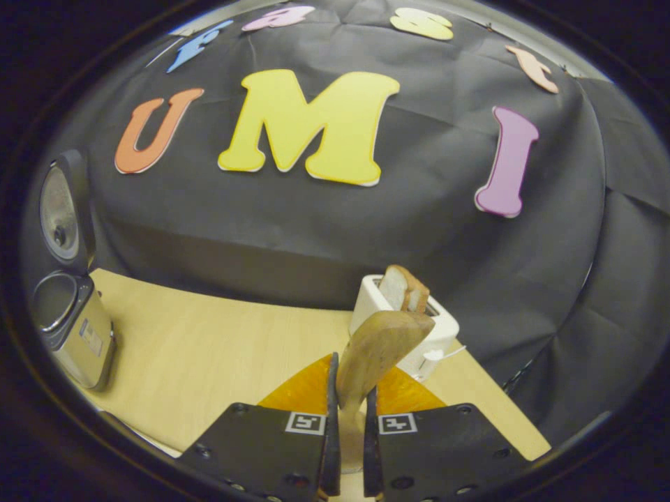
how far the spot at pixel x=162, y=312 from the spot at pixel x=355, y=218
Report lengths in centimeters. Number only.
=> 50.1
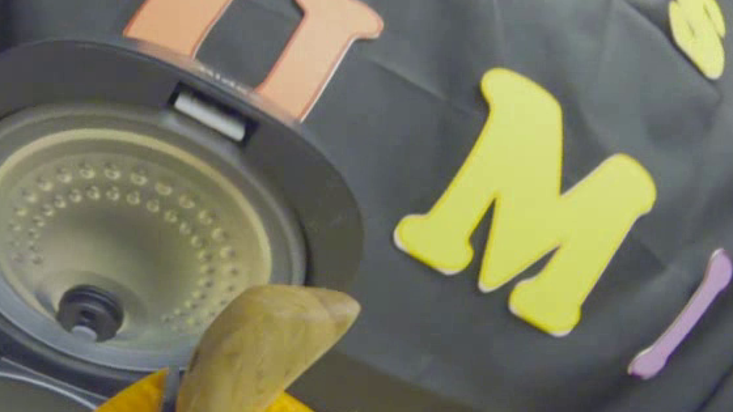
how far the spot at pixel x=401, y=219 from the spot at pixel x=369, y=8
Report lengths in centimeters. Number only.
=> 32.1
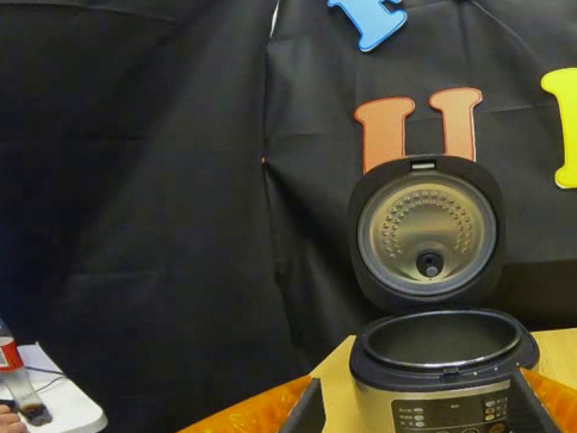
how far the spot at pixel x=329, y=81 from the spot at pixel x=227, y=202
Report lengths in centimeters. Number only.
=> 45.1
